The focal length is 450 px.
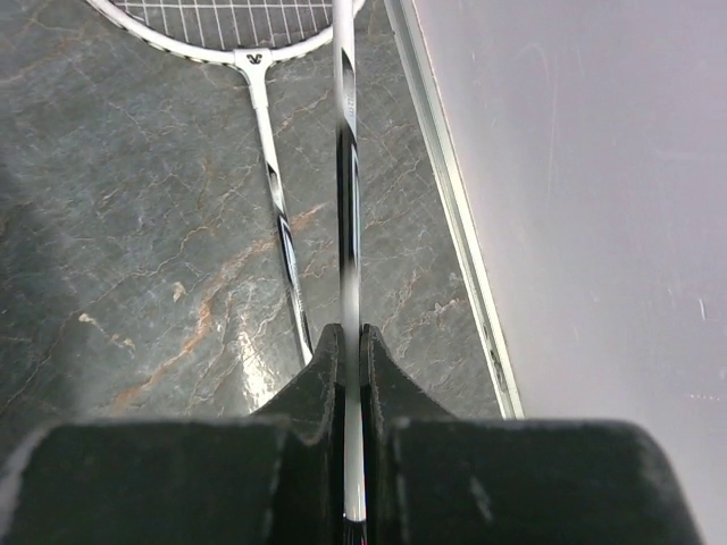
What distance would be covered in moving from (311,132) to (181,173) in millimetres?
81

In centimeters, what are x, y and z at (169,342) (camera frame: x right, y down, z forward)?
(-11.0, 4.0, 25.4)

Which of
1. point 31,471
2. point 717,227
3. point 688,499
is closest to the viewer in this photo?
point 31,471

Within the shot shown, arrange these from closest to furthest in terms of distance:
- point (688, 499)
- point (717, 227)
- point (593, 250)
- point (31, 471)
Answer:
1. point (31, 471)
2. point (717, 227)
3. point (593, 250)
4. point (688, 499)

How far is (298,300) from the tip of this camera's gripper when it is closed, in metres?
0.138

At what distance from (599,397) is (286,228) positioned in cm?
26.5

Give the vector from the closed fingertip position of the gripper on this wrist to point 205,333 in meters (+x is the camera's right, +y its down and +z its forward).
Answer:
(-0.090, 0.015, 0.112)

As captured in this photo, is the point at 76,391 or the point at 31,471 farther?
the point at 76,391

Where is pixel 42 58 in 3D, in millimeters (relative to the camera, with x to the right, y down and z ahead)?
(-156, -105, 215)

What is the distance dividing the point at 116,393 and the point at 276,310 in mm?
100

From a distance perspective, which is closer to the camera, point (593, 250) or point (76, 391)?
point (76, 391)

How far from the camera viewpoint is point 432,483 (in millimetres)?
31

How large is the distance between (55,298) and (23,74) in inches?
4.35

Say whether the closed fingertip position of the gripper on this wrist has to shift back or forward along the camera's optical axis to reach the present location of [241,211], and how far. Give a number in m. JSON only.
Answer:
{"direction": "forward", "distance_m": 0.113}

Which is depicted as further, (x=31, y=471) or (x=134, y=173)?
(x=134, y=173)

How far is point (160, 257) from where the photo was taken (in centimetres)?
24.7

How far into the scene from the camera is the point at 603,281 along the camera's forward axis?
285 millimetres

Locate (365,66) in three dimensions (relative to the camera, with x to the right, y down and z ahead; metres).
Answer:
(0.002, -0.132, 0.283)

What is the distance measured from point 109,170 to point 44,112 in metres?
0.038

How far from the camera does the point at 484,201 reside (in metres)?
0.325

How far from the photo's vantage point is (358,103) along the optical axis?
11.16 inches

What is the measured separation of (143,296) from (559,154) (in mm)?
259

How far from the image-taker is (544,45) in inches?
9.81

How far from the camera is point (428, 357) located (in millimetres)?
328

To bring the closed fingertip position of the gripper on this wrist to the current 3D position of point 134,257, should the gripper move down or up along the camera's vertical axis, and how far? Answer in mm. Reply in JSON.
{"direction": "up", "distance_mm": 30}

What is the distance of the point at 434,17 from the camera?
11.43 inches

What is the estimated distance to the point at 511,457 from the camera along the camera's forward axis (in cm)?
3.2
